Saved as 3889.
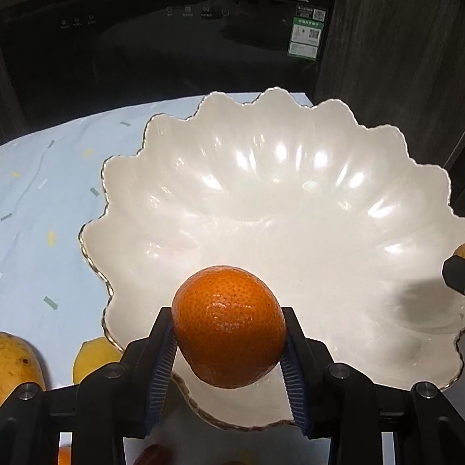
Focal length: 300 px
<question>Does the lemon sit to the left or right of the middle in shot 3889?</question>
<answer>left</answer>
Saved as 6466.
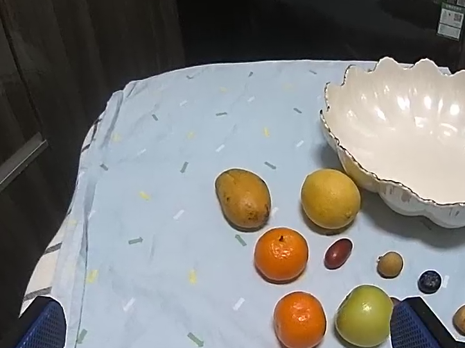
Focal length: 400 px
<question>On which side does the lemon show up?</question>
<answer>right</answer>
